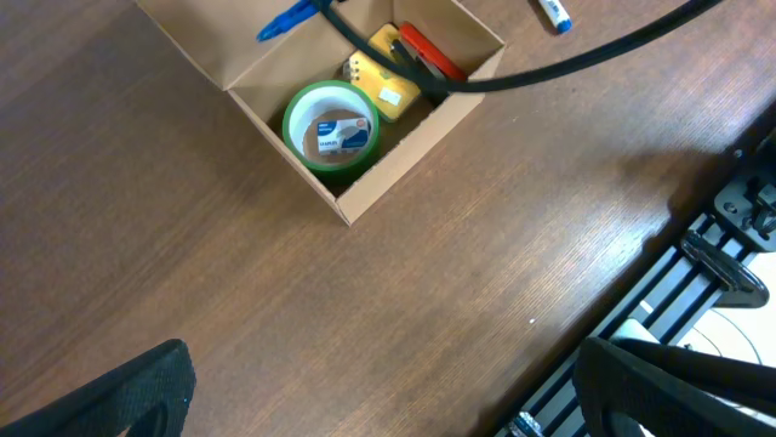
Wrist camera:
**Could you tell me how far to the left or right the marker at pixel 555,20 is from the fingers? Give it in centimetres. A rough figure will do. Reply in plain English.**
Laterally, the marker at pixel 555,20 lies away from the gripper tips by 18 centimetres right.

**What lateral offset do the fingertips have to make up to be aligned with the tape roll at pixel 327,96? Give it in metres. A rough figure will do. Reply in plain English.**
Taken left-right from the claw, the tape roll at pixel 327,96 is located 0.06 metres left.

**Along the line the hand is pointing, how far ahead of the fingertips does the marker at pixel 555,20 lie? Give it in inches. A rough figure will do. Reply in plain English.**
Looking down the gripper's axis, the fingertips are behind the marker at pixel 555,20 by 16 inches.

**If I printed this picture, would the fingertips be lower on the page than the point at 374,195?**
Yes.

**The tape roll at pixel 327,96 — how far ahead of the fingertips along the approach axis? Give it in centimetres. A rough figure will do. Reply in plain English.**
The axial distance from the jaws to the tape roll at pixel 327,96 is 33 centimetres.

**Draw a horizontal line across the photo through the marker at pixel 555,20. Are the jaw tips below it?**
Yes.

